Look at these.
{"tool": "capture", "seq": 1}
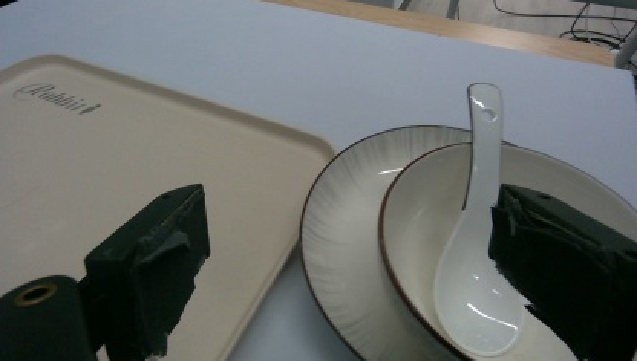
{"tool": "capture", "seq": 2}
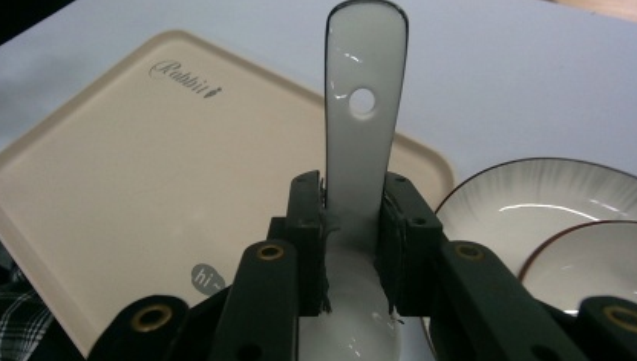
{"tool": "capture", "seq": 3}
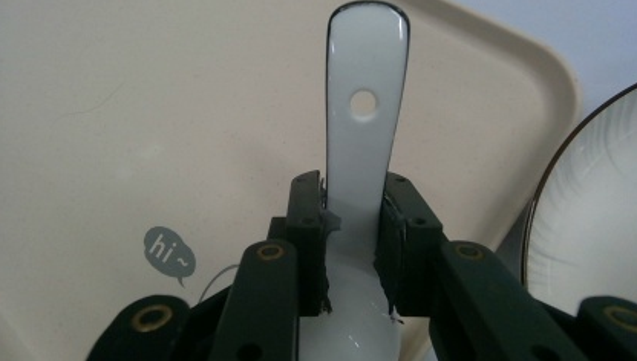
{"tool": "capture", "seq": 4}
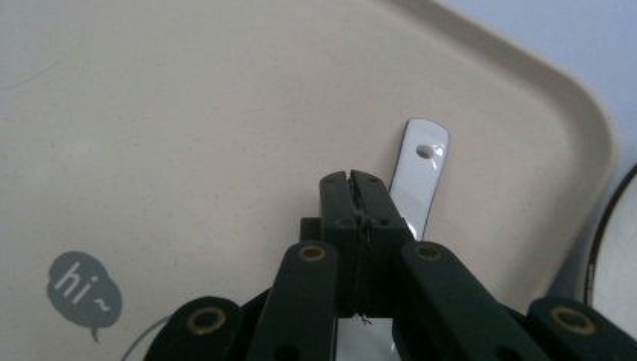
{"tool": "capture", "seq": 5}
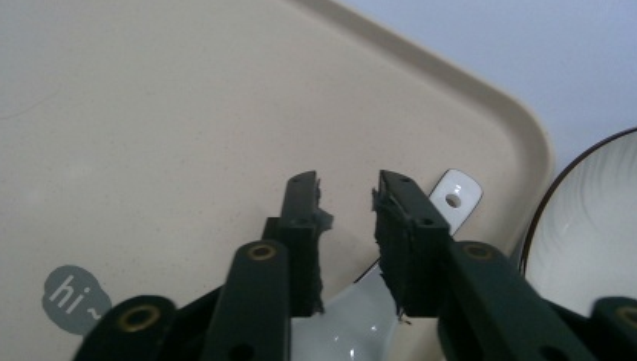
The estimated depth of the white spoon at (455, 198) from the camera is 14 cm.
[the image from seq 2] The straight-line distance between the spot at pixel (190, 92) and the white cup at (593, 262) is 35 cm.
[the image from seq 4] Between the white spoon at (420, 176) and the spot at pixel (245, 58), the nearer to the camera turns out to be the white spoon at (420, 176).
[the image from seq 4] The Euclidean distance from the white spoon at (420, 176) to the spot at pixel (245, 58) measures 9 cm.
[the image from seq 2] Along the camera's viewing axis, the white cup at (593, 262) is 16 cm out.
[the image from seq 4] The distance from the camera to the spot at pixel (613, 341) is 5 cm.
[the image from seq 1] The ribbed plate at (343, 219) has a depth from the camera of 22 cm.
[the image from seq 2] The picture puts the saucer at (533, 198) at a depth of 23 cm.
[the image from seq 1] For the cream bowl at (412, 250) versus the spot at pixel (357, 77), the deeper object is the spot at pixel (357, 77).
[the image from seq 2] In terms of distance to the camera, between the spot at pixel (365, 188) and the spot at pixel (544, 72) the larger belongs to the spot at pixel (544, 72).
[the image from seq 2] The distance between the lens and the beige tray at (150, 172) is 30 cm.
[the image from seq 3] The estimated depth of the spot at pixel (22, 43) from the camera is 22 cm.
